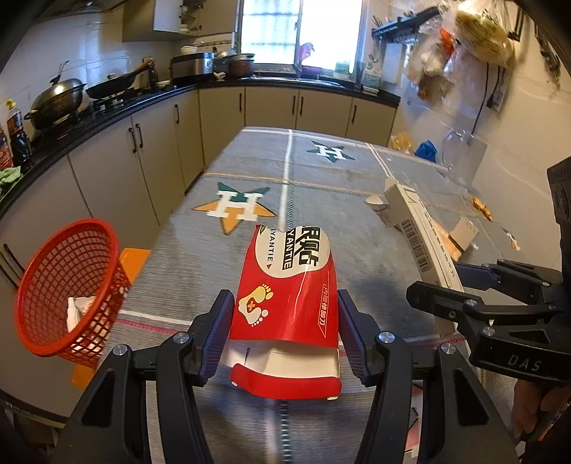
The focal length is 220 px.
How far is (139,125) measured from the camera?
2.548ft

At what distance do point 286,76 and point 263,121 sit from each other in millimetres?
585

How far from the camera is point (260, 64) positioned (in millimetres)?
1543

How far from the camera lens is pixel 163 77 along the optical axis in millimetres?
1208

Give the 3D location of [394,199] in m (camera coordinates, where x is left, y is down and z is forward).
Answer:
(-0.074, -0.026, 0.133)

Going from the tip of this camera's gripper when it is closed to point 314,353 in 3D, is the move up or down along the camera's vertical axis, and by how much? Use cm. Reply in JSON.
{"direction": "down", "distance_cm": 1.9}

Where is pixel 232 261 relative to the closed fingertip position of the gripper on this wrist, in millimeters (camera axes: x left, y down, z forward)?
(50, -11, 79)

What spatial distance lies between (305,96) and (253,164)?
1.23m

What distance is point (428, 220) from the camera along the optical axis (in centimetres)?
14.2

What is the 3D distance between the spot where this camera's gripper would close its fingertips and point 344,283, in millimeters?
95

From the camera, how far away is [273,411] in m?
0.12

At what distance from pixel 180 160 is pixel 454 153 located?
144.9 cm

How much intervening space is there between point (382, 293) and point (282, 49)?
2205mm

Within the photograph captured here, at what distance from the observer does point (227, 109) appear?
1346 millimetres

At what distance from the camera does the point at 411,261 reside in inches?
9.24

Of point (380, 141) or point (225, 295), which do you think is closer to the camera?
point (225, 295)

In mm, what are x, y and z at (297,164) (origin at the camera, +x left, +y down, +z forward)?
(-24, -130, 379)

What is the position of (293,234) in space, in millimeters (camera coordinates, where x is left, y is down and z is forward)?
(-5, -2, 120)

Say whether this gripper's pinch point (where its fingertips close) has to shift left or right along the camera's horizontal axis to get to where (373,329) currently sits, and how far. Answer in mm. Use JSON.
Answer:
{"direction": "right", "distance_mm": 38}

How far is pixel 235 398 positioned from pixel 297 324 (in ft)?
0.30

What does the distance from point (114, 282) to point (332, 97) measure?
5.069 feet

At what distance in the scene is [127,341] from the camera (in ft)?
0.43

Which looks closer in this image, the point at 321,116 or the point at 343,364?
the point at 343,364

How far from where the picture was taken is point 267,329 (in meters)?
0.09

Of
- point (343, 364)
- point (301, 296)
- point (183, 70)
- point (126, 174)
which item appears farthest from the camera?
point (183, 70)

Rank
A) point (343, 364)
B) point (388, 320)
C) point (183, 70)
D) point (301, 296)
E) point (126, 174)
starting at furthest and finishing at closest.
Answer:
point (183, 70)
point (126, 174)
point (388, 320)
point (343, 364)
point (301, 296)

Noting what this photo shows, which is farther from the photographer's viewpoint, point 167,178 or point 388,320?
point 167,178
